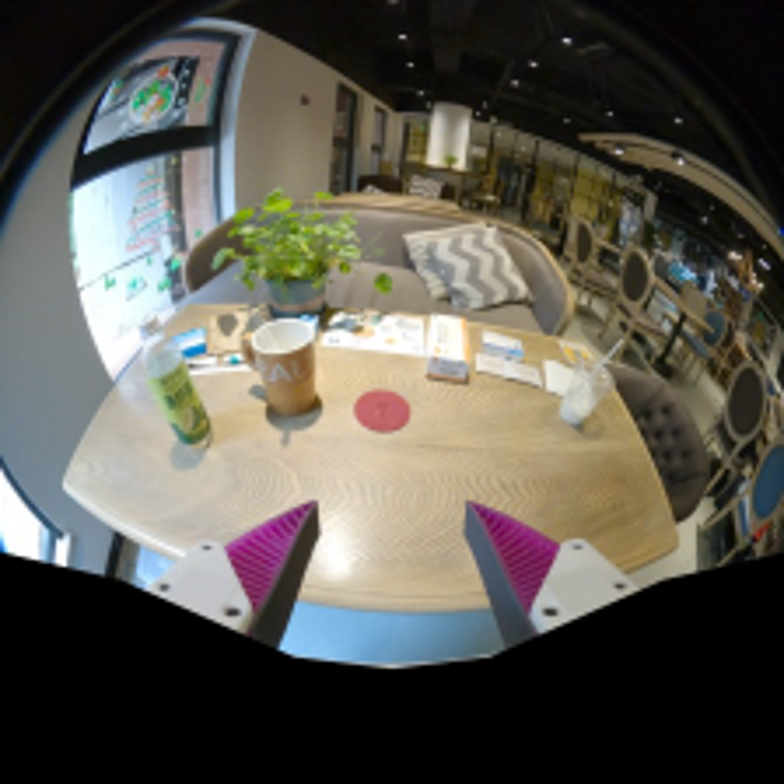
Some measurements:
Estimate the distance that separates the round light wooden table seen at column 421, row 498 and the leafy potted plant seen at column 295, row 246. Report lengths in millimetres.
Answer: around 485 mm
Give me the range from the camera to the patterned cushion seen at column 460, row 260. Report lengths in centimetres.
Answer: around 124.6 cm
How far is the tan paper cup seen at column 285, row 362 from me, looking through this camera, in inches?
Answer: around 15.2 in
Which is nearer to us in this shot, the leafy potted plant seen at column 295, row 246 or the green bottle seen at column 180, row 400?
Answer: the green bottle
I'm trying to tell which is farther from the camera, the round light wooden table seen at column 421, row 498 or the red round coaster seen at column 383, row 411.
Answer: the red round coaster
